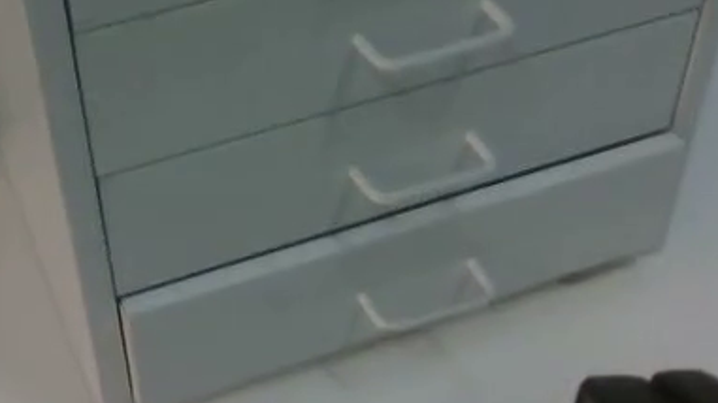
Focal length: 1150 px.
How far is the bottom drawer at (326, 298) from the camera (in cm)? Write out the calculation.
Real size ≈ 31.8 cm
Opposite edges: (130, 360), (677, 189)
Apparent size = sqrt((677 - 130)^2 + (360 - 189)^2) = 573 px
Distance = focal length * real size / apparent size = 1150 * 31.8 / 573 = 63.8 cm
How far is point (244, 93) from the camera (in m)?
0.51
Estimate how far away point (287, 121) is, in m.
0.52
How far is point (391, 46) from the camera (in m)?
0.52
